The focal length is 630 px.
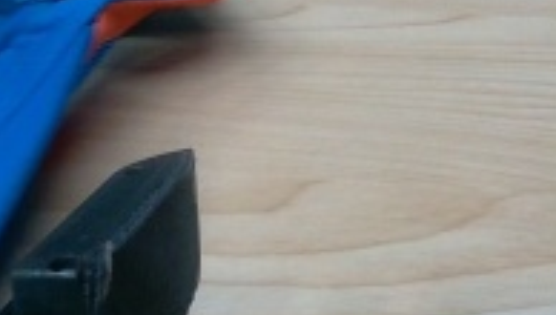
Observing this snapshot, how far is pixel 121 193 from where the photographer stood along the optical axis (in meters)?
0.084

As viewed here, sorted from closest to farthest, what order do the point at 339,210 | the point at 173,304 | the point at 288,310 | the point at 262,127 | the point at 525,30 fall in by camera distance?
the point at 173,304 → the point at 288,310 → the point at 339,210 → the point at 262,127 → the point at 525,30

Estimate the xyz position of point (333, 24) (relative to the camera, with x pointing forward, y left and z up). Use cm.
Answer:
(23.5, -2.2, 5.0)

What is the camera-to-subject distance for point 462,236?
156 millimetres

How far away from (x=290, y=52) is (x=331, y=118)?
4.0 centimetres

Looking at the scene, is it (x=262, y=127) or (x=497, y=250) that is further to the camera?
(x=262, y=127)

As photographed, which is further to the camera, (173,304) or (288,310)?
(288,310)

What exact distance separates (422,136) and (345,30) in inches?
2.53

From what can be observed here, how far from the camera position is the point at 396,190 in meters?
0.169

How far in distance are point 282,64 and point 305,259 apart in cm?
8.5

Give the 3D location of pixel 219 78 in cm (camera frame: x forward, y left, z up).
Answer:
(21.3, 1.9, 2.6)

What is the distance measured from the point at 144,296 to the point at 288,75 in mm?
142

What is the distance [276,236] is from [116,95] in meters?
0.081

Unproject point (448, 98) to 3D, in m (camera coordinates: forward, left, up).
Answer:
(0.198, -0.056, 0.019)

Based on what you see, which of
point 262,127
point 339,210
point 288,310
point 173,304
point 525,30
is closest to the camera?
point 173,304

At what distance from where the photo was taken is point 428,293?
0.143 m

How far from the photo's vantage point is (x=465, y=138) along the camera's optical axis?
183 mm

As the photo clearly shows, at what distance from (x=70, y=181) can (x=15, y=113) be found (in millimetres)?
23

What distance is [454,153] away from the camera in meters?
0.179

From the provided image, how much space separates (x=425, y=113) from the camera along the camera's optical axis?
7.60 inches

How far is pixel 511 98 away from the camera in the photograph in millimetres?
197

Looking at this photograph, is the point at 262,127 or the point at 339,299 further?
the point at 262,127

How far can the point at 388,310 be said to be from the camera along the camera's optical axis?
0.141 meters
